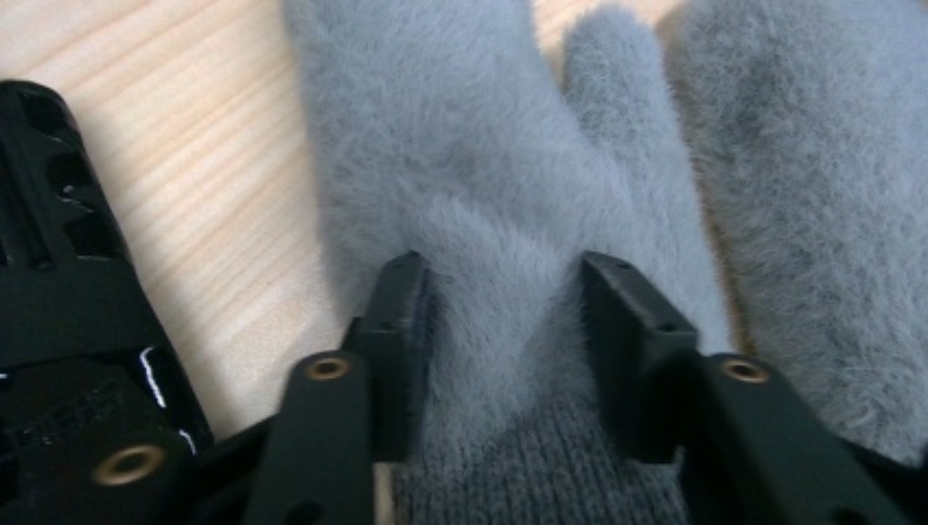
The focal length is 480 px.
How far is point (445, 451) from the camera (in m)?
0.085
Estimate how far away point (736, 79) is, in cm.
12.0
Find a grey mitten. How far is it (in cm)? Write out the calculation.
Pixel: (484, 173)
Endpoints: (334, 286), (698, 224)
Size in pixels = sqrt((698 - 334)**2 + (286 - 224)**2) = 369 px
Actual size ~ 8.8 cm
Depth = focal length * actual size / size in pixels = 480 * 8.8 / 369 = 11.4 cm
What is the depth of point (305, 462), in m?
0.052
